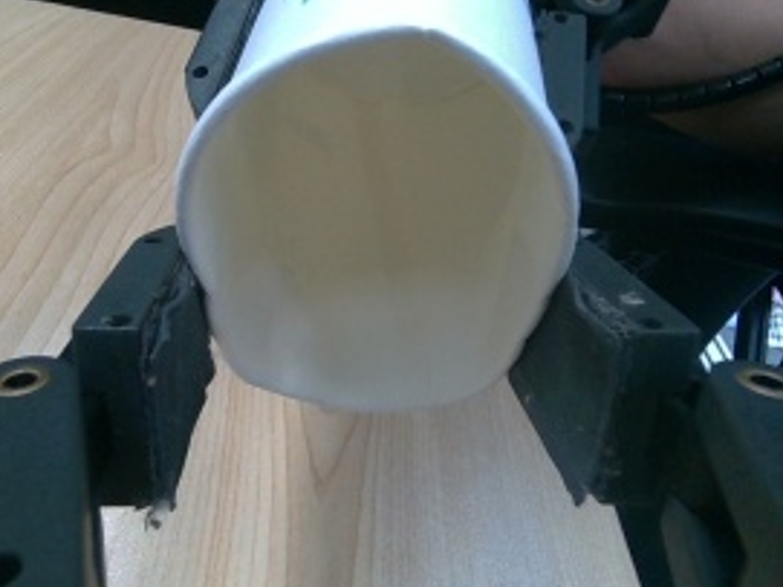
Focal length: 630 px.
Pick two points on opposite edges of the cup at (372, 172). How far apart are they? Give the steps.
Actual span ≈ 5.1 cm
Edges: (180, 172), (573, 172)
Span in pixels = 573 − 180 = 393 px
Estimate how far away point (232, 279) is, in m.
0.096
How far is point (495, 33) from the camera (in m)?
0.076
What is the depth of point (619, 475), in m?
0.079
